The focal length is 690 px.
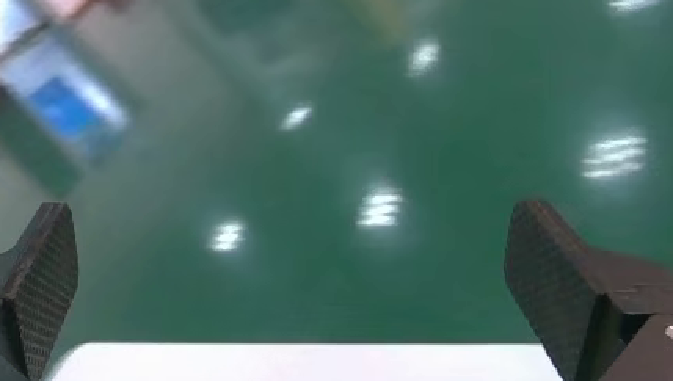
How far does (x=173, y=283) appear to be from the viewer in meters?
2.65

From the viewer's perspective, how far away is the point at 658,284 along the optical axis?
0.12 meters

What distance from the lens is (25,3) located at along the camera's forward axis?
5.87 m

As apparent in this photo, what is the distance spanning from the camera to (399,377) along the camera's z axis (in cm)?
61.1

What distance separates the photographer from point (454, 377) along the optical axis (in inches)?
22.86

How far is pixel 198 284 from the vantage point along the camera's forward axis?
255.5cm

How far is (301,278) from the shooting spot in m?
2.25

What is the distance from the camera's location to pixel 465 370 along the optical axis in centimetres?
57.9
